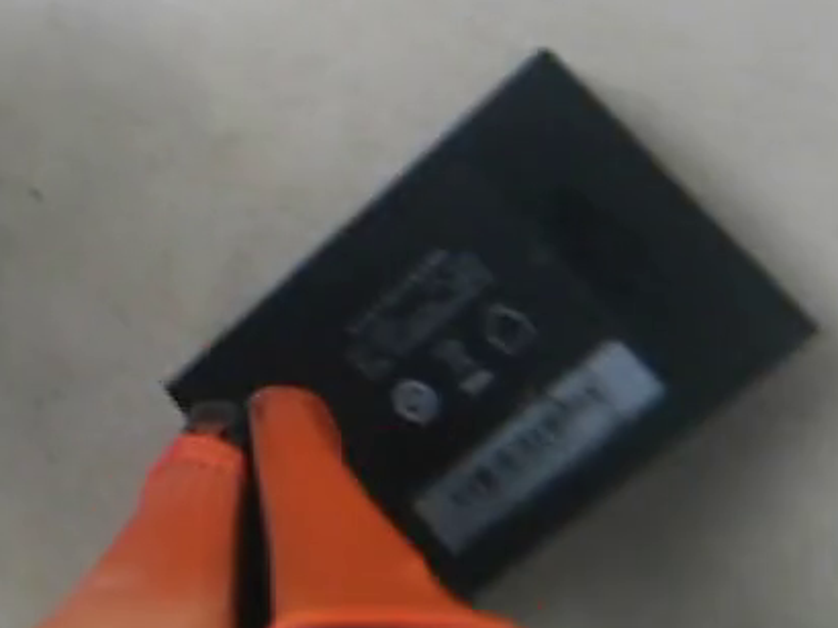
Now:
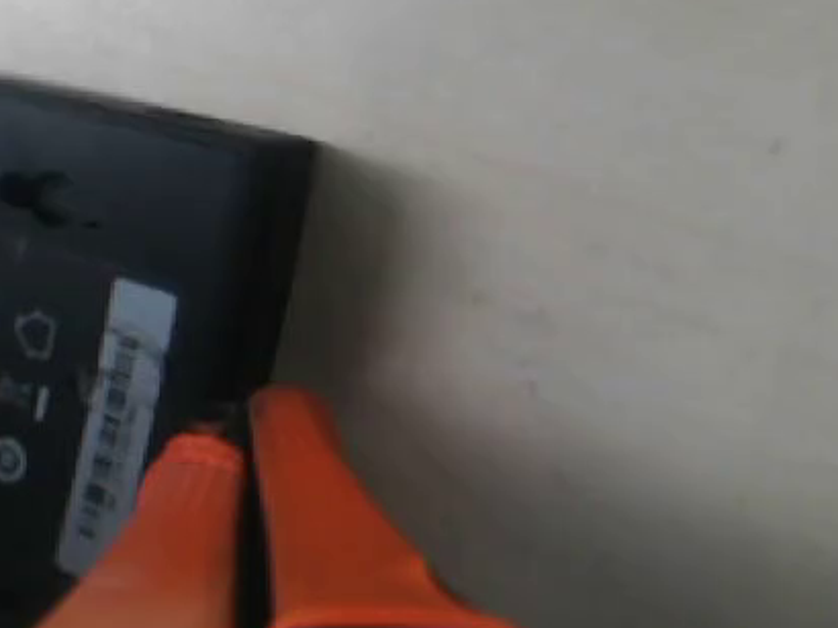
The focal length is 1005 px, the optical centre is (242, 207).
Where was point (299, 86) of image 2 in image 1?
[703, 40]
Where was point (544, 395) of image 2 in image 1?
out of view
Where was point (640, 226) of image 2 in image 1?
out of view
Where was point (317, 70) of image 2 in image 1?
[724, 25]
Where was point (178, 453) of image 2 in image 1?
on the gripper
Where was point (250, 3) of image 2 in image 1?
out of view
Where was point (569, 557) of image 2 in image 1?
out of view
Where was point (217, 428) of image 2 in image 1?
on the gripper
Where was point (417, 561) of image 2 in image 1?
on the gripper
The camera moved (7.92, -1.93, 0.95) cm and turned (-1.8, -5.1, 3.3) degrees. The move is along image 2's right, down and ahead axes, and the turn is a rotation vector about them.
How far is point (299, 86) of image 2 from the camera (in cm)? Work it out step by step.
In image 1: (703, 40)
Lens distortion: small
Corrected for the turn = (703, 40) rotated by (1.8, 5.1, -3.3) degrees = (807, -32)
Shift in x = 807 - 299 = 508 px
Pixels from centre = 807 - 242 = 565 px
Depth = (focal length * move right - pixels from centre * move ahead) / shift = (1005 * 7.92 - 565 * 0.95) / 508 = (7959.6 - 536.75) / 508 = 7422.85 / 508 = 14.6 cm
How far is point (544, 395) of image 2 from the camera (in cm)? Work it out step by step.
In image 1: out of view, so can't triangulate
Estimated depth ~ 13.4 cm
